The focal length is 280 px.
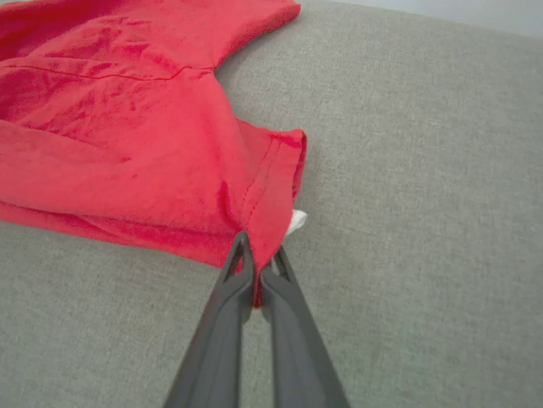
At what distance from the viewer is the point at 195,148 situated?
6.67 inches

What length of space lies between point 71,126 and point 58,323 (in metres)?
0.140

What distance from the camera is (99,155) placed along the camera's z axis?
184 millimetres

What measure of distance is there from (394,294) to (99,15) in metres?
0.353

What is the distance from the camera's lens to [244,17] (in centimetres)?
26.0

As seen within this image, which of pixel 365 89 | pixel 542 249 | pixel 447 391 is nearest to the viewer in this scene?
pixel 447 391

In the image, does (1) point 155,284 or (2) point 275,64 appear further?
(2) point 275,64

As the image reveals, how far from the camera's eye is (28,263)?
0.174m

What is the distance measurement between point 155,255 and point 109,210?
40 millimetres

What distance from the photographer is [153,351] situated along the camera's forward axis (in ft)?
0.490

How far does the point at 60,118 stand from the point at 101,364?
179mm

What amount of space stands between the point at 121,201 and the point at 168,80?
0.120 m

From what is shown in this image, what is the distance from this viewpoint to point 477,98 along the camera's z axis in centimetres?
22.5

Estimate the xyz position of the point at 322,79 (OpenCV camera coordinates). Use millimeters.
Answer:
(42, -104, 241)

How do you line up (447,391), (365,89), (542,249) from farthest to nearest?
(365,89)
(542,249)
(447,391)

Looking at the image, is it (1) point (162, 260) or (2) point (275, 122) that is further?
(2) point (275, 122)

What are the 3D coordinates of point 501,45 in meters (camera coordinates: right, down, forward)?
(0.208, -0.143, 0.260)

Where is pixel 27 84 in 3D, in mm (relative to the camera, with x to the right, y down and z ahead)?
(-195, -96, 216)

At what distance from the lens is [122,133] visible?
7.94 inches

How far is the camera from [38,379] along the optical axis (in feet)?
0.486

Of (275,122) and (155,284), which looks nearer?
(155,284)

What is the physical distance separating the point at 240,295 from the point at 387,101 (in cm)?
20.7

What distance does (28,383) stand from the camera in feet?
0.485
